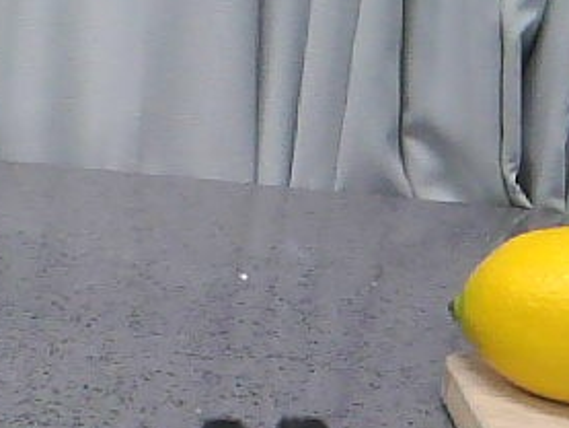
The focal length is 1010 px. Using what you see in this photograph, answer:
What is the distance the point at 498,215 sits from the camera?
0.717 meters

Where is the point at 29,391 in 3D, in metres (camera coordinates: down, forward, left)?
(0.067, 0.380, 0.096)

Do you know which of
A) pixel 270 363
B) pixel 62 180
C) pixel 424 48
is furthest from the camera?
pixel 424 48

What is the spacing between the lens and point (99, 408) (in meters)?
0.373

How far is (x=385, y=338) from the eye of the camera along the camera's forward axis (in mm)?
472

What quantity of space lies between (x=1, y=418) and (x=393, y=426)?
145 millimetres

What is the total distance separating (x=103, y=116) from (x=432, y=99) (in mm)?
232

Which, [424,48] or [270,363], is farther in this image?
[424,48]

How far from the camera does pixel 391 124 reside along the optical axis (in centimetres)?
72.1

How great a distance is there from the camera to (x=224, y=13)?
2.255 feet

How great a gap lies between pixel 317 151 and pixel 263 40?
8.7 cm

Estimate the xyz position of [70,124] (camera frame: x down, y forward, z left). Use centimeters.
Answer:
(-6.3, 71.0, 15.1)

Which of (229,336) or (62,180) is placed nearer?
(229,336)

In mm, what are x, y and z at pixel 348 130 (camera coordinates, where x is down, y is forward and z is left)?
(-59, 713, -45)

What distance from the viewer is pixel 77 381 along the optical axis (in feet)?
1.287

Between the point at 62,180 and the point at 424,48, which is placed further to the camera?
the point at 424,48

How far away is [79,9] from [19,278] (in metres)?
0.264

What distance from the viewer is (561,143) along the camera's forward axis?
732 mm

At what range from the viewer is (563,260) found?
1.199ft

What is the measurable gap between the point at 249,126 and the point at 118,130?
0.093 metres

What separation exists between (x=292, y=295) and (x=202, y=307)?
53mm

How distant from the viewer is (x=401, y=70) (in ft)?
2.376

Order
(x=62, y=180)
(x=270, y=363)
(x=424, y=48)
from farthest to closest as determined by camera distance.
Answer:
(x=424, y=48) → (x=62, y=180) → (x=270, y=363)
